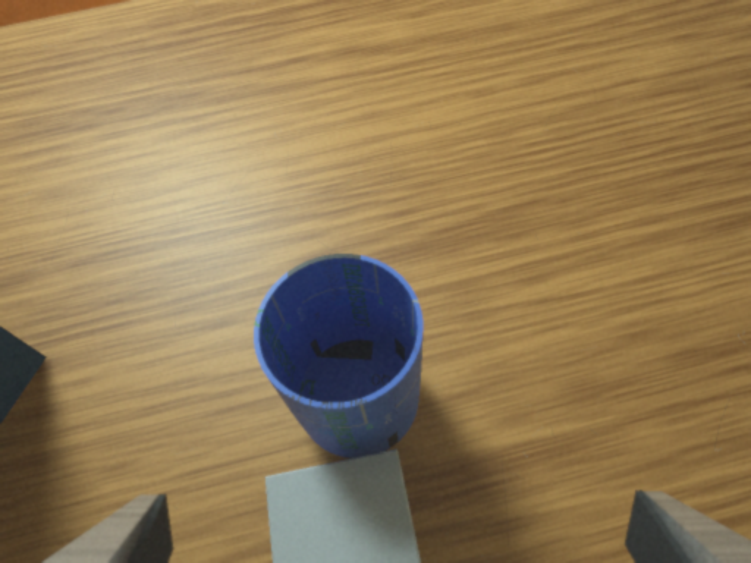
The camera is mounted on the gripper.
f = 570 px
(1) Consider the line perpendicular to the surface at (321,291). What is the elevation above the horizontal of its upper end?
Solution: 0 deg.
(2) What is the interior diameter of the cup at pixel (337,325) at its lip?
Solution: 5.5 centimetres.
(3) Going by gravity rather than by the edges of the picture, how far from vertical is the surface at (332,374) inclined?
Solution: 90 deg.
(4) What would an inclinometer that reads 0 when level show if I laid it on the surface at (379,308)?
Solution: 89 deg.
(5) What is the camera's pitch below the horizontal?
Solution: 60 deg.
